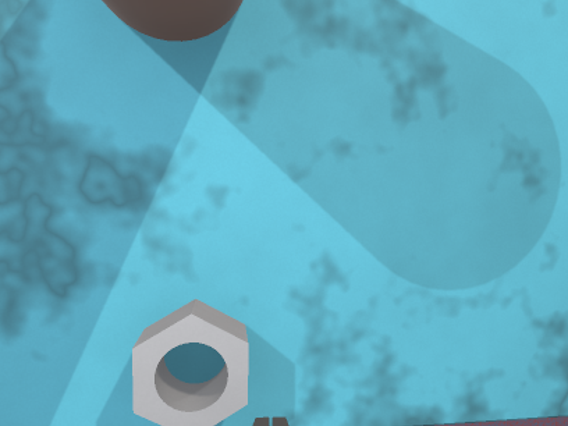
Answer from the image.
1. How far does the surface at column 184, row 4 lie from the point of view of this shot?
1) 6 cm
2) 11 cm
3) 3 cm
2) 11 cm
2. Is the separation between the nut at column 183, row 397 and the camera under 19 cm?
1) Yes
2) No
1) Yes
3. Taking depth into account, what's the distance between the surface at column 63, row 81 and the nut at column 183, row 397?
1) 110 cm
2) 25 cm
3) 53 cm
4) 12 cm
4) 12 cm
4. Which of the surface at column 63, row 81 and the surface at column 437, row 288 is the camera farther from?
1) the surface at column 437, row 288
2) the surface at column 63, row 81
1) the surface at column 437, row 288
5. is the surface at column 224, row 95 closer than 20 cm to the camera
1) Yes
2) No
1) Yes
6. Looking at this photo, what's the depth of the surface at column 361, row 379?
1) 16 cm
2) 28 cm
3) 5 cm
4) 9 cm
1) 16 cm
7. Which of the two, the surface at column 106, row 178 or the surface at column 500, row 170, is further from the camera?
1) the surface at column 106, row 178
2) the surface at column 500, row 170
2) the surface at column 500, row 170
